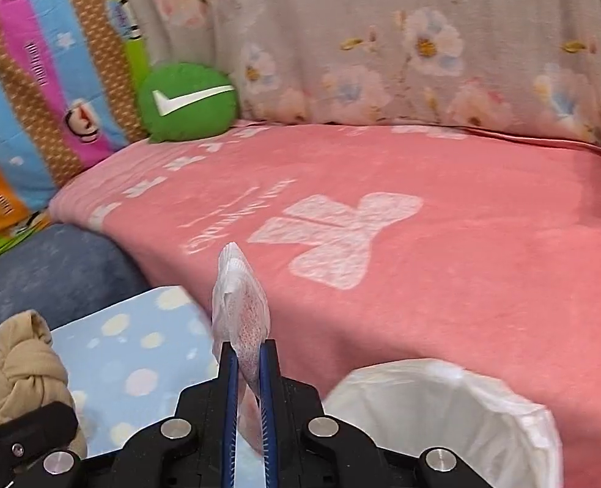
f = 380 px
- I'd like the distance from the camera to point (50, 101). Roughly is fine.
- 0.90 m
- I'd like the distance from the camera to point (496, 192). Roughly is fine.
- 0.63 m
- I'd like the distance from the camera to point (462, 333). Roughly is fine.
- 0.40 m
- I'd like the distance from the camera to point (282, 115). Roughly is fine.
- 1.23 m
